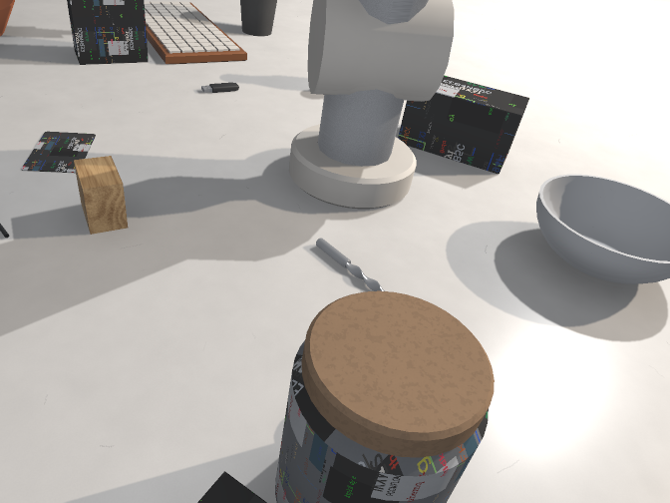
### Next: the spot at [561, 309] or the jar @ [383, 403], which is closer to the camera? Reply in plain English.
The jar @ [383, 403] is nearer the lens.

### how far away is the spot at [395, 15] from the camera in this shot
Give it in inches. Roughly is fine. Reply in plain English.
Close to 17 inches.

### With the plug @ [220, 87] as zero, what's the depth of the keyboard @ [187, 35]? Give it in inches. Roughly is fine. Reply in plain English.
That's about 5 inches.

